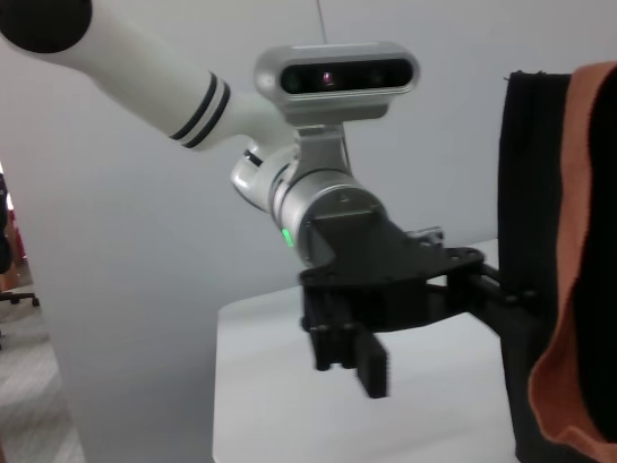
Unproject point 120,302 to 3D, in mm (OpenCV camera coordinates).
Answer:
(-223, 85, 830)

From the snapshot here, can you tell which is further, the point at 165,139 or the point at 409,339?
the point at 165,139

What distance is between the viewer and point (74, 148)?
0.798 m

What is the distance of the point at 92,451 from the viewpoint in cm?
85.7

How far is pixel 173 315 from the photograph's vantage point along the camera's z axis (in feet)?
2.749

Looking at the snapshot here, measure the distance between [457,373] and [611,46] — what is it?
54.6 centimetres

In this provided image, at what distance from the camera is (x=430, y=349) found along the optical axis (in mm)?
562

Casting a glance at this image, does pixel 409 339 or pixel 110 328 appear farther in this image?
pixel 110 328

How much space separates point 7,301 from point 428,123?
4.607 metres

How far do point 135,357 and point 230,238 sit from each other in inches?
7.24

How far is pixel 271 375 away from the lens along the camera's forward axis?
58.0cm

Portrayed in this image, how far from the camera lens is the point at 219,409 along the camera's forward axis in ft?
1.766

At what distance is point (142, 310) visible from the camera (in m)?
0.834

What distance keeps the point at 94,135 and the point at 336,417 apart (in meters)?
0.473

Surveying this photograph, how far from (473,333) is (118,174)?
0.453 meters

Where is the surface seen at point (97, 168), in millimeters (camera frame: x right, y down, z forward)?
(-243, -73, 804)

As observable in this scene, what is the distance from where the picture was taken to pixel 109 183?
0.807 m

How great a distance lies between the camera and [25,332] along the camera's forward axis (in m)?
3.937

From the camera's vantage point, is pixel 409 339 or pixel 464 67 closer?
pixel 409 339

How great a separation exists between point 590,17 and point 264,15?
40.2cm

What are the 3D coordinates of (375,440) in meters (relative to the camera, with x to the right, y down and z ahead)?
(0.044, 0.137, 0.450)
